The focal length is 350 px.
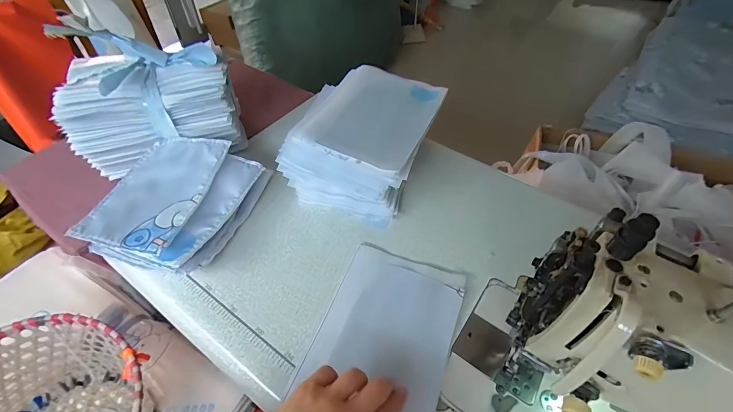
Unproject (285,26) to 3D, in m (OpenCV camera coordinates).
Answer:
(-0.420, -0.939, 1.816)

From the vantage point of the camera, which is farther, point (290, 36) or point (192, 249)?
point (290, 36)

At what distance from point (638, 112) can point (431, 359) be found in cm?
191.3

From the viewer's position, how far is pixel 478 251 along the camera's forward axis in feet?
1.690

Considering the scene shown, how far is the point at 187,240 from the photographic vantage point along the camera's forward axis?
18.02 inches

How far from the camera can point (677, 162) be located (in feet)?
3.408

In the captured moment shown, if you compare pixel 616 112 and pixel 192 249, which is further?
pixel 616 112

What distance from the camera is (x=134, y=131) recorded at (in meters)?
0.538

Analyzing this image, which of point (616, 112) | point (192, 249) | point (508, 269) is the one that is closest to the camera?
point (192, 249)

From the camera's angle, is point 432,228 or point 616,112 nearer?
point 432,228

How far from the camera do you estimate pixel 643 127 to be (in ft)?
2.796

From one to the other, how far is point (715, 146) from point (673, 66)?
56.4 centimetres

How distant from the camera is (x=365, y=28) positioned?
1993 mm

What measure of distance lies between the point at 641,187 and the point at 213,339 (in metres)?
1.012

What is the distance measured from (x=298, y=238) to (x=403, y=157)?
200 millimetres

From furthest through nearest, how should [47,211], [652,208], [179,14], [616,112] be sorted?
1. [179,14]
2. [616,112]
3. [652,208]
4. [47,211]

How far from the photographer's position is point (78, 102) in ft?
1.624

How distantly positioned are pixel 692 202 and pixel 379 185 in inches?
27.59

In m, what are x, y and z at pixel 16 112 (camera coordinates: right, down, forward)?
(-0.900, -0.242, 0.896)

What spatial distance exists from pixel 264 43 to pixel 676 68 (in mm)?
2243

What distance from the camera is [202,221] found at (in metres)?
0.479

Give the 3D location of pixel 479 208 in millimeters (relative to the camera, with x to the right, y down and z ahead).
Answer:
(185, 4, 568)

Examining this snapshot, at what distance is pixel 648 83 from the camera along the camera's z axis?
1816 millimetres
